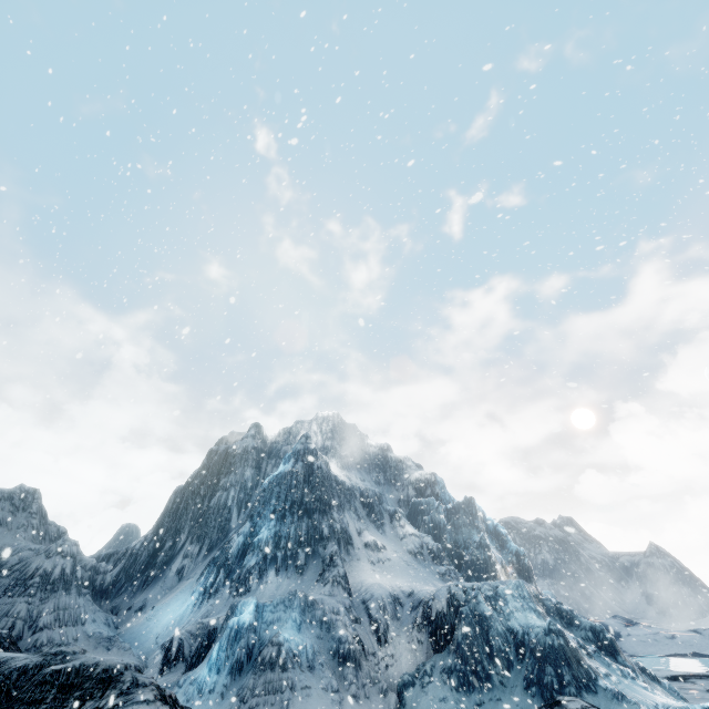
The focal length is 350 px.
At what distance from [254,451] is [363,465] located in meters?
14.6

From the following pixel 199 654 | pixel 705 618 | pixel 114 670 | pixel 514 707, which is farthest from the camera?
pixel 705 618

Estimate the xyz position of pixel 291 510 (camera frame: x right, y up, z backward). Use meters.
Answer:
(-5.40, -13.43, -30.58)

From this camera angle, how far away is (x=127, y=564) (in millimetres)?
34656

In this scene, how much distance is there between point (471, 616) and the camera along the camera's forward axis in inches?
720

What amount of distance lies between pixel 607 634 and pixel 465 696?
8.63 meters

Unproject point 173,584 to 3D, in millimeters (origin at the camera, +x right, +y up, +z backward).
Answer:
(-16039, -20355, -31391)

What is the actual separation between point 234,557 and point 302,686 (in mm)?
15267

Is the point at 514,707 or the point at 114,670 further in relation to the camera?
the point at 514,707

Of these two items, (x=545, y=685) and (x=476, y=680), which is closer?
(x=545, y=685)

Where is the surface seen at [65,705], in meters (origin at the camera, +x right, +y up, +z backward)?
(-7.05, -8.56, -8.66)

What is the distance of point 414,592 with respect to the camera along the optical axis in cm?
2347

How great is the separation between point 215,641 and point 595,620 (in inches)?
2525

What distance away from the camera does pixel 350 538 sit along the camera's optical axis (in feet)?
99.5

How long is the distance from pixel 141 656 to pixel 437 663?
18.4 meters

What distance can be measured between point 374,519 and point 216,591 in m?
15.6

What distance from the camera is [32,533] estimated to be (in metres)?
26.4

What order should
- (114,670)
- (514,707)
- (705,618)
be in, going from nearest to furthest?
1. (114,670)
2. (514,707)
3. (705,618)

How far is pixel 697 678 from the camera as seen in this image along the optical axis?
21.3m

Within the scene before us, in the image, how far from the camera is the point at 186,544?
1383 inches

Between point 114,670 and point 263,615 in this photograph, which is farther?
point 263,615

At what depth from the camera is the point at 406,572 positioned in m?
28.1

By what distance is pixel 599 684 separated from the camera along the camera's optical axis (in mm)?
14680
